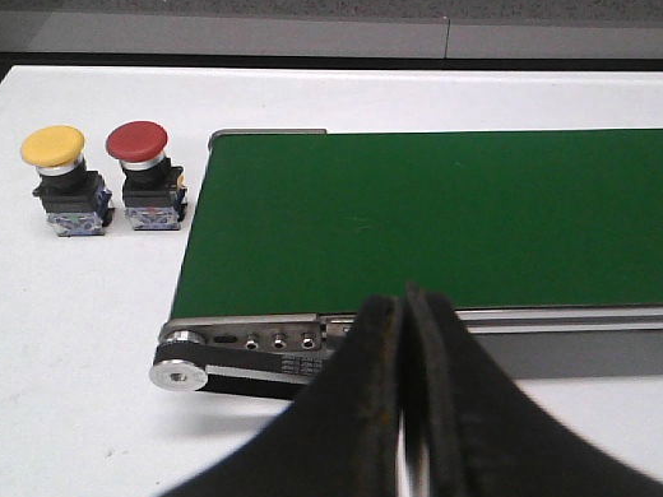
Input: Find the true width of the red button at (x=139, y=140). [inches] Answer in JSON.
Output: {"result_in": 1.5}
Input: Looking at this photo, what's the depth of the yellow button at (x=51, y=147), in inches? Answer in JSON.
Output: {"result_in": 16.0}
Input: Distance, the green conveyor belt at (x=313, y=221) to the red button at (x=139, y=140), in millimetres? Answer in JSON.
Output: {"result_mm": 137}
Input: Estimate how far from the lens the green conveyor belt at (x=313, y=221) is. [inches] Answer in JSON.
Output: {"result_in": 14.7}
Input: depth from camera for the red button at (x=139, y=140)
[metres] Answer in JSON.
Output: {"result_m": 0.415}
